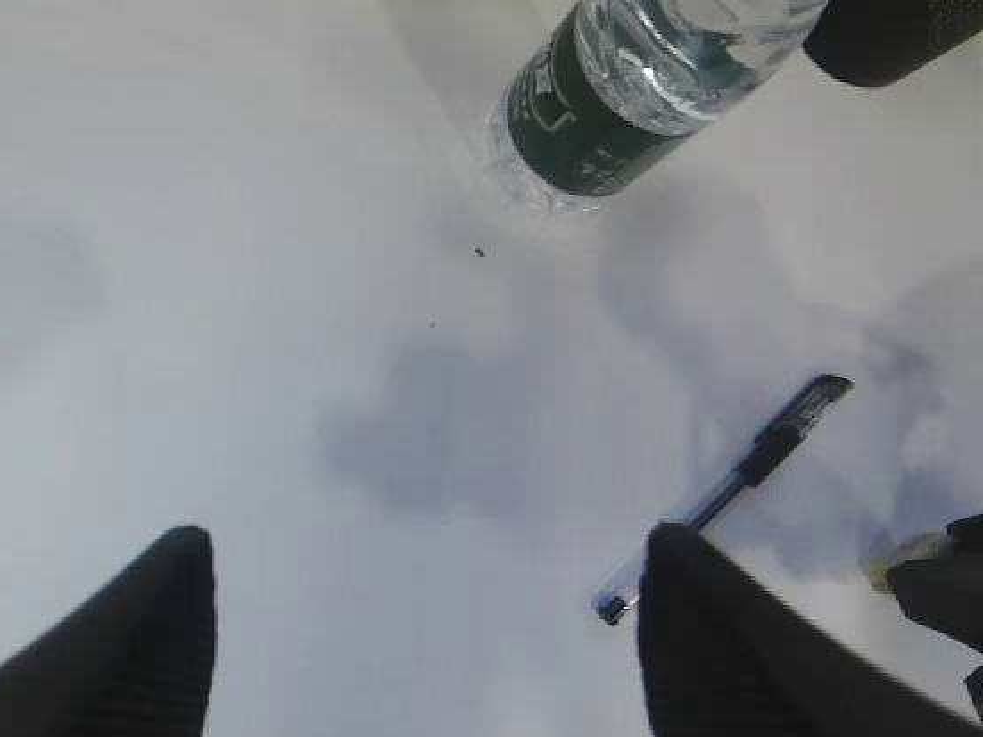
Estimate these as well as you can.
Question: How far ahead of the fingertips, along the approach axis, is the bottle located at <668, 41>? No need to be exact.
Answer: Roughly 0.16 m.

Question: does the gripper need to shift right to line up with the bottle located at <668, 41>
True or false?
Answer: True.

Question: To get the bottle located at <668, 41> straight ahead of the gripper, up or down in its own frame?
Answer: Up.

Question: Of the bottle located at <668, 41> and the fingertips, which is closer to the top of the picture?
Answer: The bottle located at <668, 41>.

